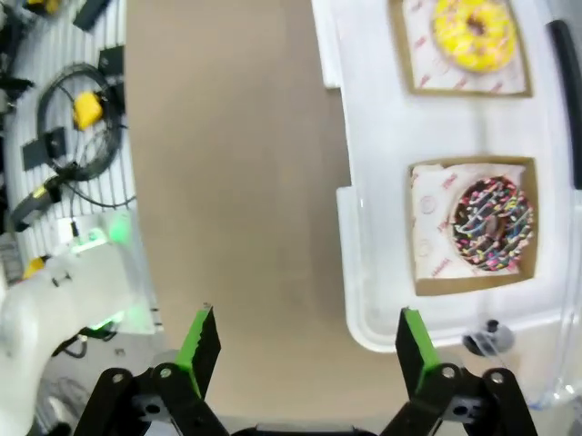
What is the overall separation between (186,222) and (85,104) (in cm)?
34.4

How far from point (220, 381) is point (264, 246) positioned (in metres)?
0.20

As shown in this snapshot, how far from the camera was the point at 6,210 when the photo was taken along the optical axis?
58.9 cm

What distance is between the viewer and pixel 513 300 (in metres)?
0.32

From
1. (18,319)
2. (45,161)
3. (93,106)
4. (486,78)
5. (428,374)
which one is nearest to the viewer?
(428,374)

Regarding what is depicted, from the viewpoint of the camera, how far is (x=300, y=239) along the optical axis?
0.35 metres

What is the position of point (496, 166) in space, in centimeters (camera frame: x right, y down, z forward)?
(20.9, -6.0, 28.7)

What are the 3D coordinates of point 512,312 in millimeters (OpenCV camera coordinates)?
(260, 102, 319)

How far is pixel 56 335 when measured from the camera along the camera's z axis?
1.191 ft

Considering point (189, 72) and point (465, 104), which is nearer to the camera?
point (465, 104)

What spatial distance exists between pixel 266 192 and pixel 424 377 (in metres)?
0.28

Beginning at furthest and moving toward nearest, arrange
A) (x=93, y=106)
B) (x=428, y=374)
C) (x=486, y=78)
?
(x=93, y=106), (x=486, y=78), (x=428, y=374)

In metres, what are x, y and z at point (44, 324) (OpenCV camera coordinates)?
(-0.333, 0.133, 0.341)

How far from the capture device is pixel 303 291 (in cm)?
36.5

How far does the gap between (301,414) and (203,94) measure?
425 mm

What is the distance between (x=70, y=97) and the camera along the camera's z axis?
0.52 m

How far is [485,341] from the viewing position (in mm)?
285

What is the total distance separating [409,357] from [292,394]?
1.073ft

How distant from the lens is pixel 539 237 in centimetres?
30.3

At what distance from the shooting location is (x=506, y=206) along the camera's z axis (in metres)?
0.27

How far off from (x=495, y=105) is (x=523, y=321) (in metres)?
0.25

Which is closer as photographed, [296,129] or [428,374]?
[428,374]
